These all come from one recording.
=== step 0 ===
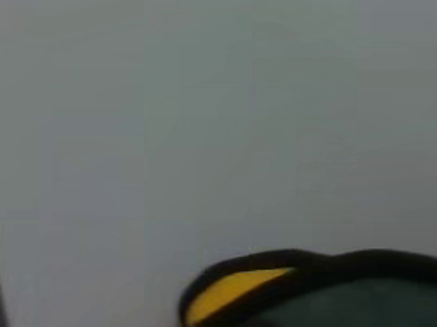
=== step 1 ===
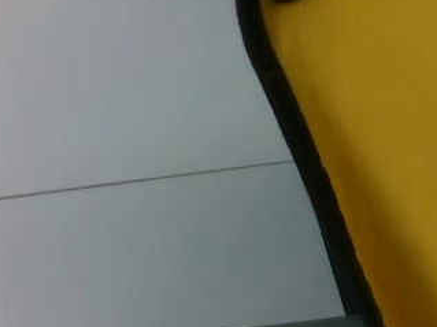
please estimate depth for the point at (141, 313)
504 mm from the camera.
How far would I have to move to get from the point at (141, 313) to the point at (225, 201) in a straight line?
That's roughly 95 mm.
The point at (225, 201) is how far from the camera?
Roughly 550 mm.
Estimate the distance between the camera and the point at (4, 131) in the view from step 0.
Its depth is about 346 mm.
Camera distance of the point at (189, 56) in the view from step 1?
Somewhere near 628 mm.
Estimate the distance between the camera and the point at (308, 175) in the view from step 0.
Depth: 407 mm.
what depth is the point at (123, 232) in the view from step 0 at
Approximately 367 mm.
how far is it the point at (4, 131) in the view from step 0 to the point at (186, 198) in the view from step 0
I get 75 mm.
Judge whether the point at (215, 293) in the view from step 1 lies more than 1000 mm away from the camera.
No.
